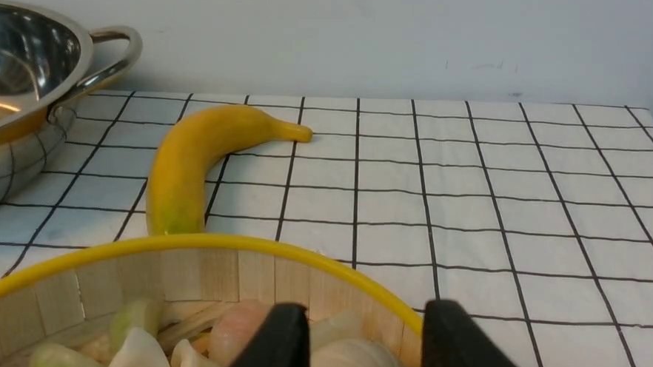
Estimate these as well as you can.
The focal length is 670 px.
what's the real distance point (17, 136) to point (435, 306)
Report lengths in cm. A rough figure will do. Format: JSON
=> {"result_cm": 37}
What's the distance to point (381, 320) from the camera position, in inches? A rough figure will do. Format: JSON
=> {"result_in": 12}
